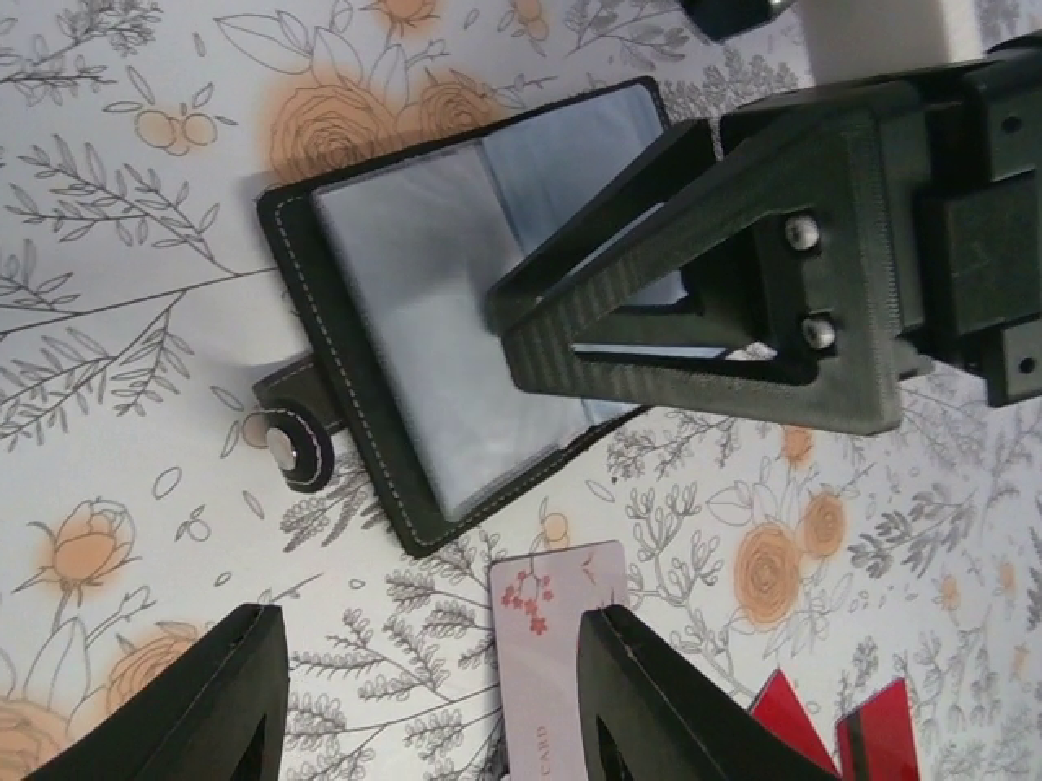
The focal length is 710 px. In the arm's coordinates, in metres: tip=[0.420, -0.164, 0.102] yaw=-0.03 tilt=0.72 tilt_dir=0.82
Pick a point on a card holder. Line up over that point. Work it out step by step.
Card holder: pixel (331, 394)
Spot straight below the gripper: (253, 555)
Offset right in the image ≈ 0.020 m
Offset up in the image ≈ 0.041 m
Image right, in the arm's axes = (cos(yaw), sin(yaw)) = (cos(-0.03), sin(-0.03)) = (1.000, -0.030)
Image up, in the arm's axes = (-sin(yaw), cos(yaw)) = (0.030, 1.000)
Move = offset right × image right + offset up × image up = 0.020 × (1.000, -0.030) + 0.041 × (0.030, 1.000) = (0.021, 0.040) m
Target = tip + move = (0.420, -0.164) + (0.021, 0.040) = (0.441, -0.124) m
Distance to move = √(0.021² + 0.040²) = 0.045 m
Lined up to begin with (within 0.02 m)? 0.045 ≥ 0.02, so no
